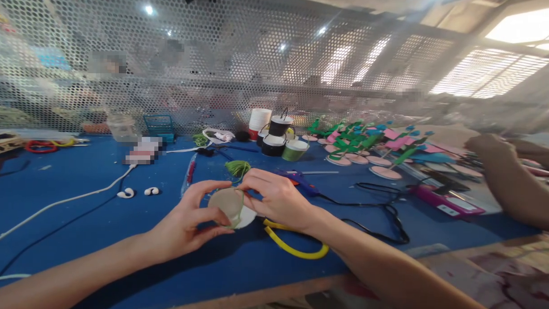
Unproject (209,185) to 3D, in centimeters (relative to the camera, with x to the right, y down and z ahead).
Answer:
(-8.4, 5.4, 17.7)

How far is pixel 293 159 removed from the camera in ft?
1.699

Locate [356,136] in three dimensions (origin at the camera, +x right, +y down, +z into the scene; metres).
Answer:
(0.226, -0.071, 0.527)

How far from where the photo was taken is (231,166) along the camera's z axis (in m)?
0.371

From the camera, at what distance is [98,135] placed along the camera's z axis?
36.5 centimetres

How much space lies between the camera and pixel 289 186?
0.631ft

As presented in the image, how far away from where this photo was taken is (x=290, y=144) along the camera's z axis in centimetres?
49.9

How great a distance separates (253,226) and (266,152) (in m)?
0.311

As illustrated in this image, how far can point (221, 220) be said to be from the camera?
0.168 m

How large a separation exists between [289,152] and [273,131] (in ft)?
0.363

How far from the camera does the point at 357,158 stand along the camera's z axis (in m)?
0.652

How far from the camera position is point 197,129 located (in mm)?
558

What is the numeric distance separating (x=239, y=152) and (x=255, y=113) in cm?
20.6

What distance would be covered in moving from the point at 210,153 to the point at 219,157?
0.119ft

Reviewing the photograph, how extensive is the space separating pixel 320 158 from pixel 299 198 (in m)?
0.439

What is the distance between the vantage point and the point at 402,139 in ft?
2.063

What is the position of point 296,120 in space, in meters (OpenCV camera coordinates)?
(0.151, -0.346, 1.232)
